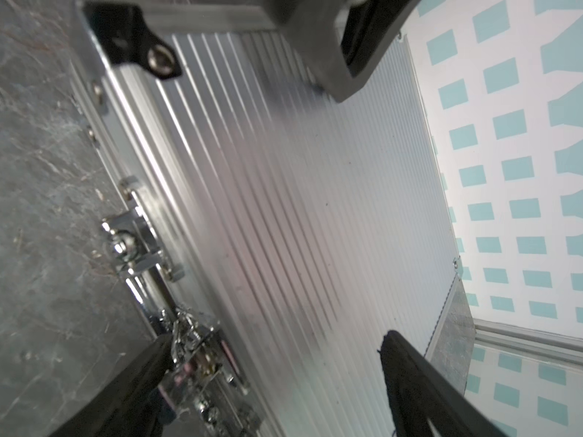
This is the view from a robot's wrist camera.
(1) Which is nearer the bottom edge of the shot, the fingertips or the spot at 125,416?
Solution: The spot at 125,416.
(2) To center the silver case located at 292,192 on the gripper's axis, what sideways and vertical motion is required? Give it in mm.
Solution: Right: 6 mm; up: 50 mm.
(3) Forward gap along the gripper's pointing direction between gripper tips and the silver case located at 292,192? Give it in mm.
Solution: 33 mm.
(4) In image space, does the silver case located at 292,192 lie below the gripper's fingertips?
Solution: No.
